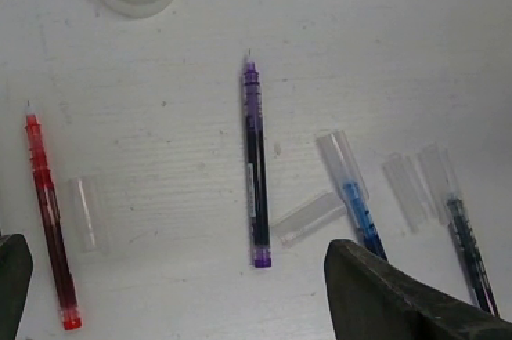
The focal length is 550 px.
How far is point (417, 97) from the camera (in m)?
0.324
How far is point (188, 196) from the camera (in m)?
0.302
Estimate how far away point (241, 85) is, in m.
0.311
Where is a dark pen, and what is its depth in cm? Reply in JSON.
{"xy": [468, 256], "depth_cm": 31.7}
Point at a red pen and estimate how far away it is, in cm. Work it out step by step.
Position in the image: (50, 223)
Opposite edges: (29, 112), (73, 329)
Apparent size = √((73 - 29)² + (329 - 112)²) = 221 px
Real size ≈ 11.7 cm
Distance = focal length · real size / apparent size = 550 · 11.7 / 221 = 29.1 cm
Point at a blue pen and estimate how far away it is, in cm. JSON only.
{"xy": [357, 209], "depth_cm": 31.0}
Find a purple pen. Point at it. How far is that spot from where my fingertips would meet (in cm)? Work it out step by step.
Where the fingertips would meet: at (174, 250), depth ≈ 14.9 cm
Purple pen: at (255, 163), depth ≈ 30.4 cm
Forward = object depth - fingertip depth = 30.4 - 14.9 = 15.5 cm
Right of the fingertips ≈ 3.9 cm
Down from the fingertips ≈ -3.1 cm
Distance = √(forward² + right² + down²) = √(15.5² + 3.9² + (-3.1)²) = 16.3 cm
